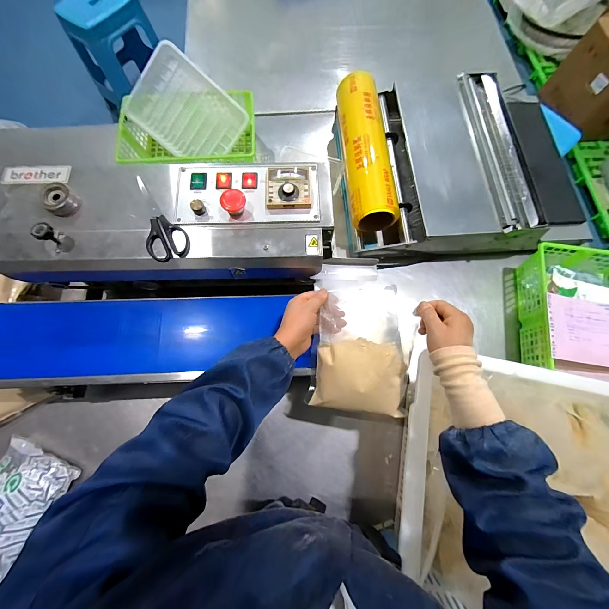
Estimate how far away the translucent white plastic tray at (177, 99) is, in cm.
70.1
